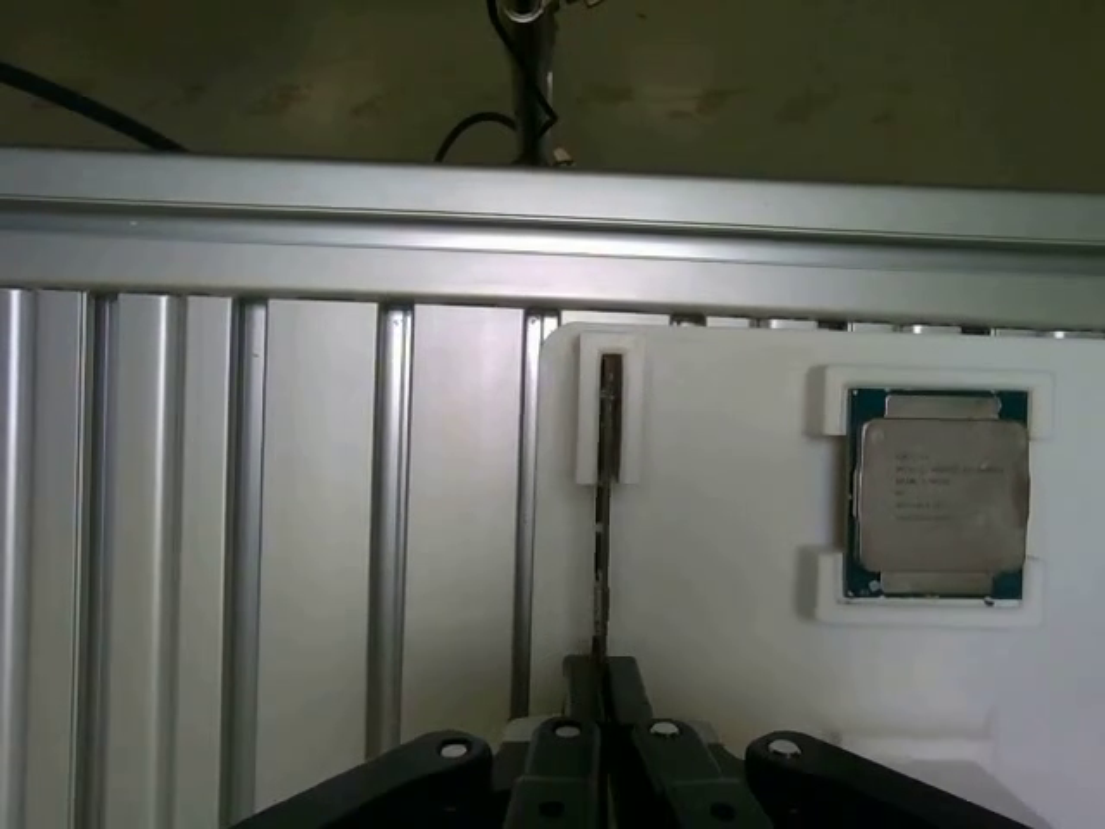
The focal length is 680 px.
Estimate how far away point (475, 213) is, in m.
0.184
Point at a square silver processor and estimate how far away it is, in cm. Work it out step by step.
Pixel: (941, 484)
Edge pixels: (937, 592), (945, 419)
Size in pixels = √((945 − 937)² + (592 − 419)²) = 173 px
Real size ≈ 4.3 cm
Depth = focal length × real size / size in pixels = 680 × 4.3 / 173 = 16.9 cm
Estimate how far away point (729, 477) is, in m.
0.177
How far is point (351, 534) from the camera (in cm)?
18.4
